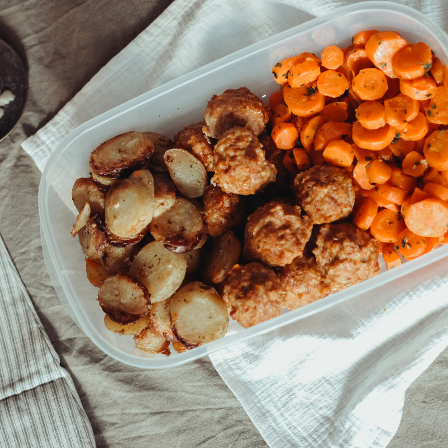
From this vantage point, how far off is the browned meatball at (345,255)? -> Roughly 12.5 in.
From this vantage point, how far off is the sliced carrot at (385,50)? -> Roughly 12.6 in.
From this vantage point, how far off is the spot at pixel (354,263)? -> Roughly 12.5 in.
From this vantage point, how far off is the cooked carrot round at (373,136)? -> Roughly 12.5 in.
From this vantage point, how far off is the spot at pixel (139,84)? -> Roughly 16.4 in.
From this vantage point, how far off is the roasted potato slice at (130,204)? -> Roughly 12.3 in.
